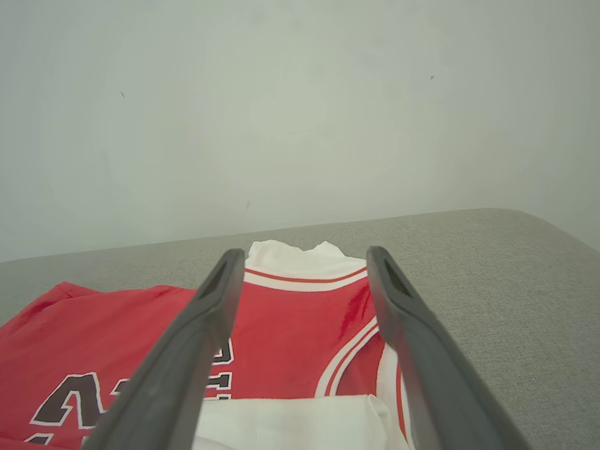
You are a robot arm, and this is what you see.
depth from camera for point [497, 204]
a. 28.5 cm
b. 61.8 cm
b

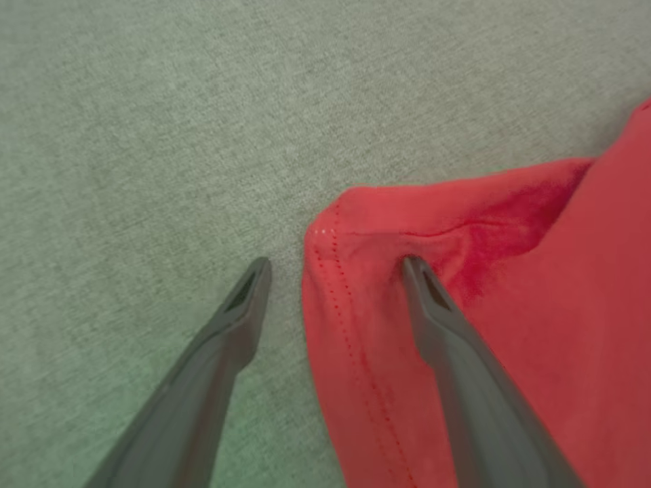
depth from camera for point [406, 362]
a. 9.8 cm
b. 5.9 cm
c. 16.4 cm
a

